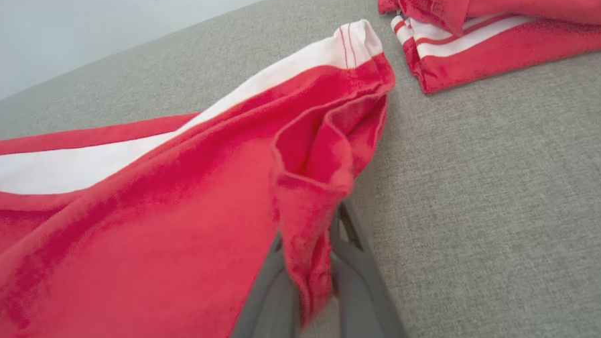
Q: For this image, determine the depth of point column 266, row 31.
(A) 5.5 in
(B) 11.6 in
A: B
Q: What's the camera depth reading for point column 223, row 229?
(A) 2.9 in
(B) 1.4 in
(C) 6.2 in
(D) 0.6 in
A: C
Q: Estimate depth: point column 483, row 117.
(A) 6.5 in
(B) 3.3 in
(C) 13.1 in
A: A
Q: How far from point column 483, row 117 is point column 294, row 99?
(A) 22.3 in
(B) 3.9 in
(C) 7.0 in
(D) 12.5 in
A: B
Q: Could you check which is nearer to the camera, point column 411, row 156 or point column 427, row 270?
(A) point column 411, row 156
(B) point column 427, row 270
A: B
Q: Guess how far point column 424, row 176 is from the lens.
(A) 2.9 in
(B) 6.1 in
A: B
